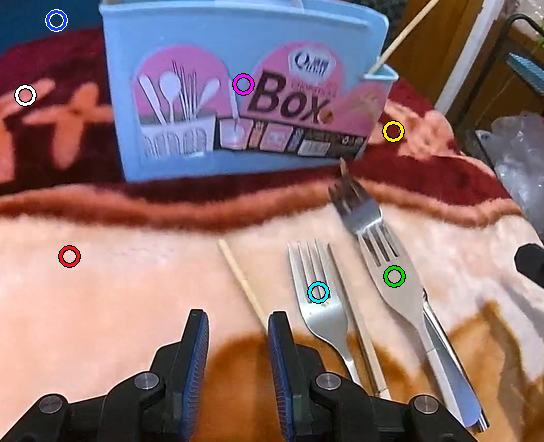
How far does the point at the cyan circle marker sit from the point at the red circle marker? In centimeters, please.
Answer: 13.3 cm
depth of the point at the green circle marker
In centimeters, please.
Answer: 17.2 cm
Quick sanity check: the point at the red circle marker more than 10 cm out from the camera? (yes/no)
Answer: Yes
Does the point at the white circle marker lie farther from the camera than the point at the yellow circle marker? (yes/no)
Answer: No
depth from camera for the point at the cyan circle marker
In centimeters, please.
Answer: 16.5 cm
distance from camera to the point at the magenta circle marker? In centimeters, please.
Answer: 16.2 cm
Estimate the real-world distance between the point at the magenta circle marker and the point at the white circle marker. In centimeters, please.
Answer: 23.2 cm
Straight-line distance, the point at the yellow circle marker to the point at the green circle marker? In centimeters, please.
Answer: 19.8 cm
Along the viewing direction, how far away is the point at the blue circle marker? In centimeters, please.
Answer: 51.7 cm
